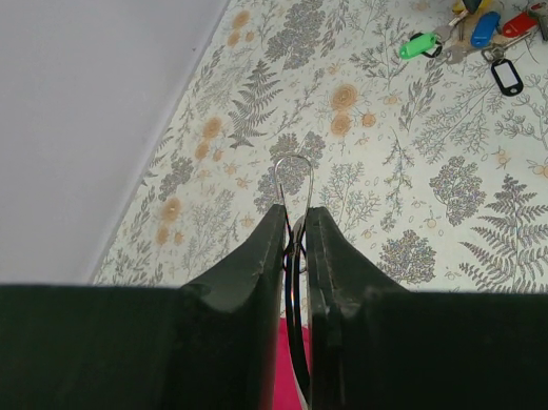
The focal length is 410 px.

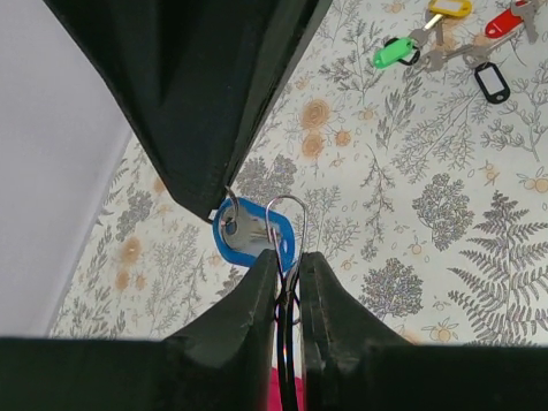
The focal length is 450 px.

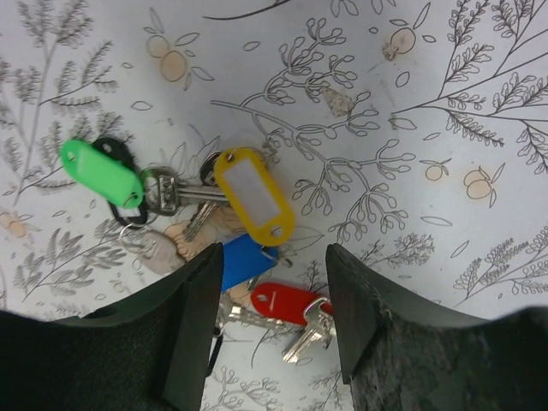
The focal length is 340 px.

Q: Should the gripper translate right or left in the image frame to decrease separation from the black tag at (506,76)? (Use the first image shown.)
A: Right
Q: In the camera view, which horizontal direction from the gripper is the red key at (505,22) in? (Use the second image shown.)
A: Right
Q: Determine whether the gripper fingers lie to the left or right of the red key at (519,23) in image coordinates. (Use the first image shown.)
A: Left
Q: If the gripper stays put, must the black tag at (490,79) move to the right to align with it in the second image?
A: Nope
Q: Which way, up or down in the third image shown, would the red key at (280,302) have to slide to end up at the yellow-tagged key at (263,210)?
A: Up
